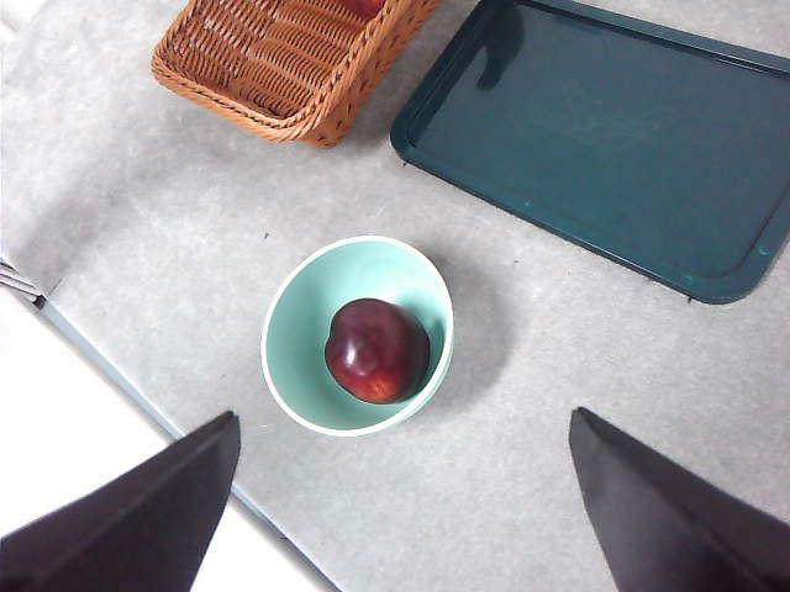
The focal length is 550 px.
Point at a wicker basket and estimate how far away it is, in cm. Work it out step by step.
Pixel: (289, 68)
Edge pixels: (153, 73), (383, 73)
Apparent span = 383 − 153 = 230 px
Actual span ≈ 18.4 cm
Depth = focal length × actual span ÷ apparent span = 550 × 18.4 ÷ 230 = 44.0 cm
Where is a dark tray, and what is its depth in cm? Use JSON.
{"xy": [632, 136], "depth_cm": 36.3}
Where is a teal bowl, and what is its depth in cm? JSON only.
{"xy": [354, 268], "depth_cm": 36.3}
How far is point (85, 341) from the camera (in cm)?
46.7
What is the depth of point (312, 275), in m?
0.36
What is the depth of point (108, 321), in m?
0.46
